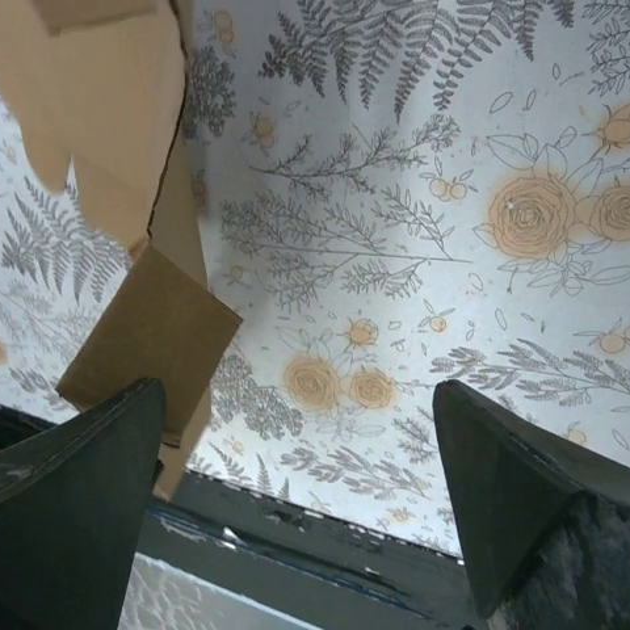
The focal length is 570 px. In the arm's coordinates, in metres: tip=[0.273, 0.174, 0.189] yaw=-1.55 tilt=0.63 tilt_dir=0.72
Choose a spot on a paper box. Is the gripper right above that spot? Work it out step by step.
Paper box: pixel (169, 322)
Going straight down, the gripper lands at: (448, 230)
Error right in the picture: about -0.037 m
Error up in the picture: about 0.016 m (measured parallel to the ground, though from here the point appears below the landing spot)
Picture right, in the arm's axes = (cos(yaw), sin(yaw)) = (cos(-1.55), sin(-1.55)) = (0.021, -1.000)
Picture up, in the arm's axes = (-sin(yaw), cos(yaw)) = (1.000, 0.021)
Move = error right * picture right + error up * picture up = -0.037 * (0.021, -1.000) + 0.016 * (1.000, 0.021) = (0.015, 0.037) m
New position = tip + move = (0.273, 0.174) + (0.015, 0.037) = (0.288, 0.211) m
Distance to move = sqrt(0.015^2 + 0.037^2) = 0.040 m
Lined up (within 0.02 m)? 0.040 >= 0.02, so no
